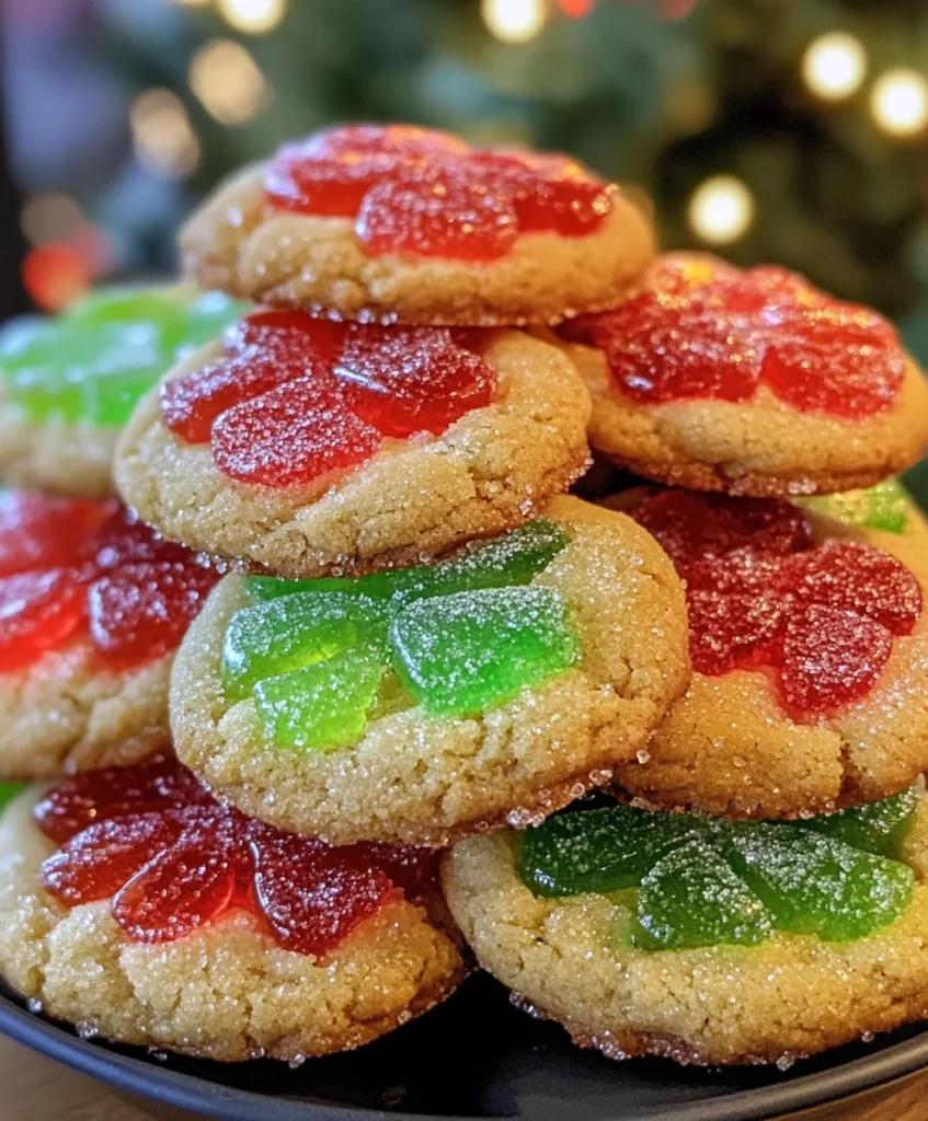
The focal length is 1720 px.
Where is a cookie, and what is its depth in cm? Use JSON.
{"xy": [435, 682], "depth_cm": 22.1}
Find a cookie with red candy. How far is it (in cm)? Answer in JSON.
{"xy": [420, 232], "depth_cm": 25.2}
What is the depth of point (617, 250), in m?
0.268
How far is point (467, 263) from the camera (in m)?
0.251
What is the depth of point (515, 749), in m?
0.214
